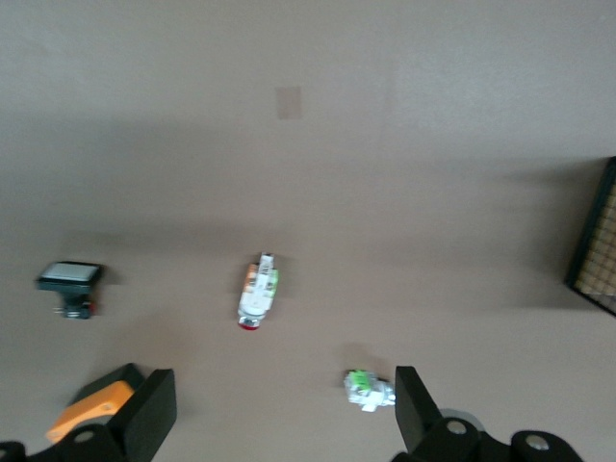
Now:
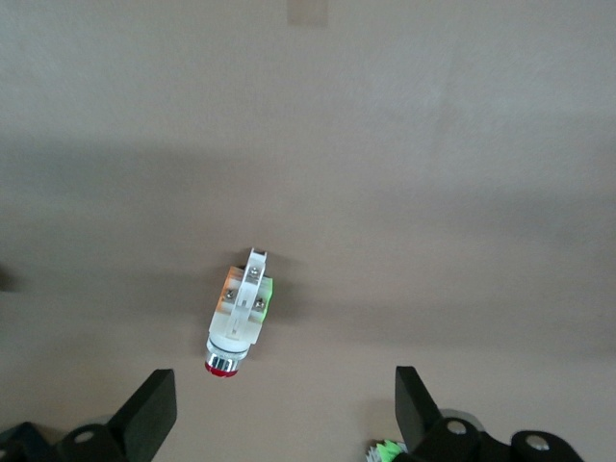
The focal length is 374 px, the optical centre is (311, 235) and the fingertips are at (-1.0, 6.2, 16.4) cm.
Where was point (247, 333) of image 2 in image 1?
[263, 304]
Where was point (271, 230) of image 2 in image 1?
[274, 241]
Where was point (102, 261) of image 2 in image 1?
[172, 263]
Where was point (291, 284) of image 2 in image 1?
[289, 272]
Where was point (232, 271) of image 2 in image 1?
[251, 267]
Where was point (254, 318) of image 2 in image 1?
[267, 295]
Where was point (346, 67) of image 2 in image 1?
[315, 142]
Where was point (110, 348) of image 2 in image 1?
[178, 316]
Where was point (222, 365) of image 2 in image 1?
[249, 323]
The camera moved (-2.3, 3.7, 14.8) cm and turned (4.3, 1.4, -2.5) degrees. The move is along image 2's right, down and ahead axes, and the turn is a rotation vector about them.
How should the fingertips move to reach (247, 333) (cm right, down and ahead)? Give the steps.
Match in image 1: (263, 304)
Lens distortion: small
Without the rotation = (263, 304) rotated by (-4.3, -1.4, 2.5) degrees = (249, 331)
Shift in x = 249 − 247 = 2 px, too small to triangulate
Estimated depth ≈ 22.7 cm
Right of the camera = (x − centre x) × depth ÷ focal length = (247 − 311) × 22.7 ÷ 374 = -3.9 cm
Down from the camera = (y − centre y) × depth ÷ focal length = (333 − 235) × 22.7 ÷ 374 = 5.9 cm
From the fingertips = (right, down, depth) − fingertips = (-3.9, 5.9, 22.7) − (-1.0, 6.2, 16.4) = (-2.9, -0.3, 6.3) cm
Between the fingers? no
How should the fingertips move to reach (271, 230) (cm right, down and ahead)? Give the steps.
Match in image 1: (274, 241)
Lens distortion: small
Without the rotation = (274, 241) rotated by (-4.3, -1.4, 2.5) degrees = (264, 267)
Shift in y = 267 − 230 = 37 px
Pixels from centre = 267 − 235 = 32 px
Depth = (focal length × move down − pixels from centre × move ahead) ÷ shift = (374 × 3.7 − 32 × 14.8) ÷ 37 = (1383.8 − 473.6) ÷ 37 = 910.2 ÷ 37 = 24.6 cm
Right of the camera = (x − centre x) × depth ÷ focal length = (271 − 311) × 24.6 ÷ 374 = -2.6 cm
Down from the camera = (y − centre y) × depth ÷ focal length = (230 − 235) × 24.6 ÷ 374 = -0.3 cm
From the fingertips = (right, down, depth) − fingertips = (-2.6, -0.3, 24.6) − (-1.0, 6.2, 16.4) = (-1.6, -6.5, 8.2) cm
Between the fingers? no
